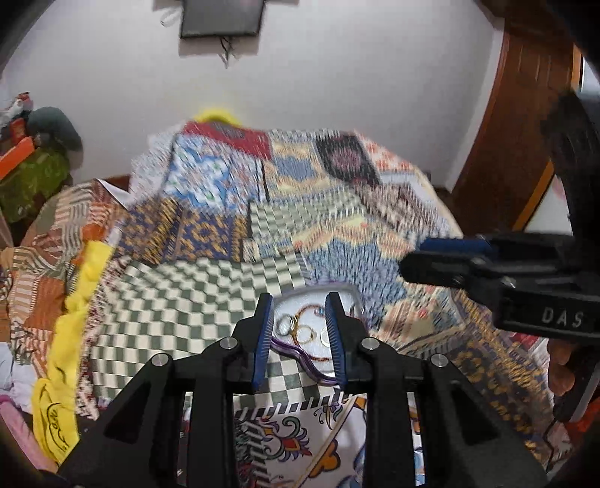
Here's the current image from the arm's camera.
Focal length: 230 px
How far from the surface at (x=462, y=151) is the surface at (x=467, y=202), in cm?
about 49 centimeters
Estimate the true distance between the surface at (x=296, y=255) and the surface at (x=357, y=65). (Unit: cm)
about 131 centimeters
Checking: how far is the surface at (x=373, y=251) from the surface at (x=136, y=279), in cm?
about 32 centimeters
Which would the camera see as farther away: the surface at (x=357, y=65) or the surface at (x=296, y=255)?
the surface at (x=357, y=65)
The surface at (x=136, y=279) is less than 50 centimeters from camera, true?
yep
how much further back is the surface at (x=467, y=202) compared to the surface at (x=440, y=225)
(Unit: cm)
about 117 centimeters
